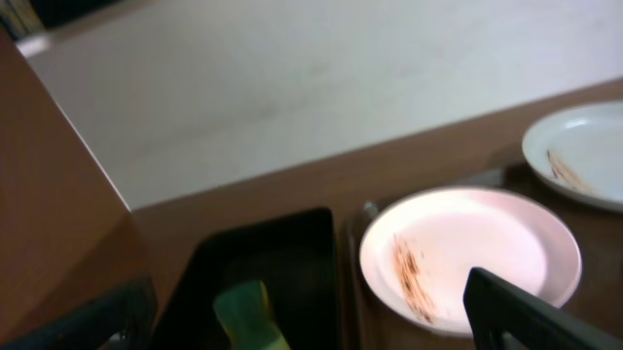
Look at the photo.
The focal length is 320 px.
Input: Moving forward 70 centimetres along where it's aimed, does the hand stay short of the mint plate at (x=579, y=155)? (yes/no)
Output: no
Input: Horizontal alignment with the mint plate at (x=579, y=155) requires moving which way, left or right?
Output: right
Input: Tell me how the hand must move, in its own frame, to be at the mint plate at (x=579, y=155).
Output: 31.8 centimetres to the right, then 7.0 centimetres down, then 27.6 centimetres forward
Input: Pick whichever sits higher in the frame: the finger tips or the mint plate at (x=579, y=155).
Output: the mint plate at (x=579, y=155)
